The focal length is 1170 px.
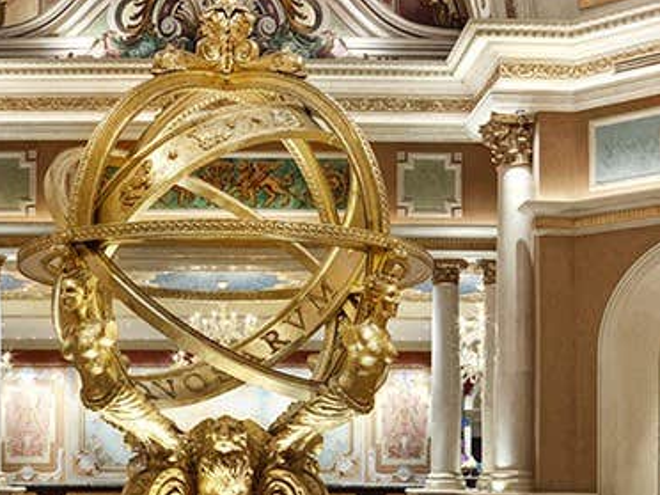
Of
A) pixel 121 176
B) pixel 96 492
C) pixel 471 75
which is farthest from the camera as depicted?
pixel 96 492

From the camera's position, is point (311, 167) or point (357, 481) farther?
point (357, 481)

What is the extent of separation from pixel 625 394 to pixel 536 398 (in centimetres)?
91

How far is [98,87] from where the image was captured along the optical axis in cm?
1272

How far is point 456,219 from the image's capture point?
43.3 feet

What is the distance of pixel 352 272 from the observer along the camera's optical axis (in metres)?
6.30

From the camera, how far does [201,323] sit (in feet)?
72.0

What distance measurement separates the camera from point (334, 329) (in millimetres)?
6235

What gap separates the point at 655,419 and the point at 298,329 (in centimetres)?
654

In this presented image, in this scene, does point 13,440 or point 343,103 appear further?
point 13,440

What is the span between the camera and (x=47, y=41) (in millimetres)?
13086

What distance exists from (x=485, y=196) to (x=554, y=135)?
1314 millimetres

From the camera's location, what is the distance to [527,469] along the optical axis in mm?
11754

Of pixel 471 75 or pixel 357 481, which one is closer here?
pixel 471 75

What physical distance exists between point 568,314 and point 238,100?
22.0 ft

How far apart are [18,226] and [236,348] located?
24.0 feet

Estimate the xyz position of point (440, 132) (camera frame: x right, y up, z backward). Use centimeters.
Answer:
(119, 125, -1315)

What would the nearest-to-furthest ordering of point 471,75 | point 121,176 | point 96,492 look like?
point 121,176, point 471,75, point 96,492

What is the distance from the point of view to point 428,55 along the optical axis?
13.4m

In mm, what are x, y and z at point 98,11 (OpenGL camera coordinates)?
(-2609, 2652, -13216)

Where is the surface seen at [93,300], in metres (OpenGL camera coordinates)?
(-1.18, -0.26, -5.77)

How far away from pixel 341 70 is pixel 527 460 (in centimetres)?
457

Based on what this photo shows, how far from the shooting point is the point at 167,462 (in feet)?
18.9
